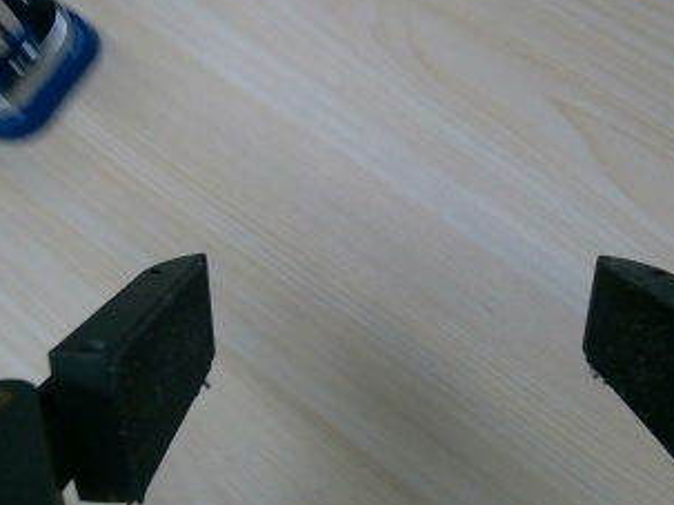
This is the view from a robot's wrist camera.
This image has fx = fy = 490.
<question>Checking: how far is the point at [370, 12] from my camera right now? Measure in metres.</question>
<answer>about 0.200 metres</answer>
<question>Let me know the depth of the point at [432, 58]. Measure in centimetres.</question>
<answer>about 19.4 centimetres</answer>
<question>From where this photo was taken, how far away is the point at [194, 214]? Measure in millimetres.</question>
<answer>about 178 millimetres</answer>
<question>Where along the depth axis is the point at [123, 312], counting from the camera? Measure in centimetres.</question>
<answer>about 7.4 centimetres</answer>
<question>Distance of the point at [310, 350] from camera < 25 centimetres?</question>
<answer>yep</answer>
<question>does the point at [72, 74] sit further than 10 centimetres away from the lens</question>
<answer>yep</answer>
